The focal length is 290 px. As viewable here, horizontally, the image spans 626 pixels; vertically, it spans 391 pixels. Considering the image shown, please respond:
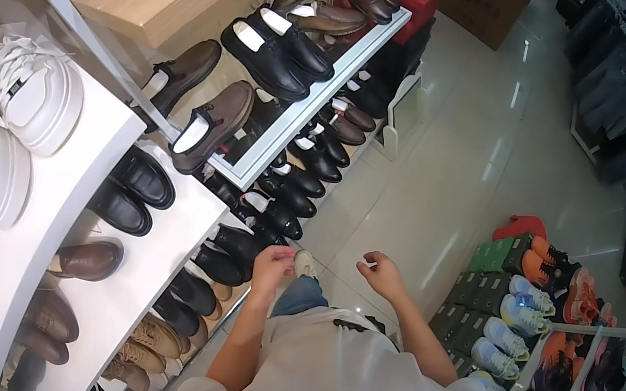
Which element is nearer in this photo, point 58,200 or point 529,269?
point 58,200

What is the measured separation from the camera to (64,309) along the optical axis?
19.83 inches

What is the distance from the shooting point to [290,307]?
2.210 feet

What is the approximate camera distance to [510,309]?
902 millimetres

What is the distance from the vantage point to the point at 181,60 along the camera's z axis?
1.786 ft

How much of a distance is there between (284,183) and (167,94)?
2.175 ft

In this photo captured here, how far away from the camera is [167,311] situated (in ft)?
2.67

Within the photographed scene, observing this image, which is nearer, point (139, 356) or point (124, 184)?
point (124, 184)

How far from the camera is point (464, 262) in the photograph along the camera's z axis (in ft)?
4.64

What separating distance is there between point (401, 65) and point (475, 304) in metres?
1.08

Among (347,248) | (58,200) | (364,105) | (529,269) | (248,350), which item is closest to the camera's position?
(58,200)

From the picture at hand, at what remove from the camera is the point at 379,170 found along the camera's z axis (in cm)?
161.1

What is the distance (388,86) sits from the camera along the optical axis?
1.31 metres

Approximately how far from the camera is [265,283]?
499 millimetres

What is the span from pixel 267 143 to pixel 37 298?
0.74 metres

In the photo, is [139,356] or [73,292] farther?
[139,356]

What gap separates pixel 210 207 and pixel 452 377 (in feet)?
1.96

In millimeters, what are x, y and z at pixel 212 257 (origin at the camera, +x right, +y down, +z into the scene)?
(-316, 194, 873)

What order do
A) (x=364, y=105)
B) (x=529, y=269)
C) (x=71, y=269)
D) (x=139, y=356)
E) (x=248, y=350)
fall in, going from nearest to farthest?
(x=248, y=350)
(x=71, y=269)
(x=139, y=356)
(x=529, y=269)
(x=364, y=105)

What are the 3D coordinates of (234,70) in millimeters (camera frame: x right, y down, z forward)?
(-264, -449, 940)

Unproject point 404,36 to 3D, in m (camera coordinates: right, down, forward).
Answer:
(0.357, -0.601, 0.946)

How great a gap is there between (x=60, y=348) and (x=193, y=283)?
0.50 metres

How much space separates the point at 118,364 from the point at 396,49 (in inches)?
62.49
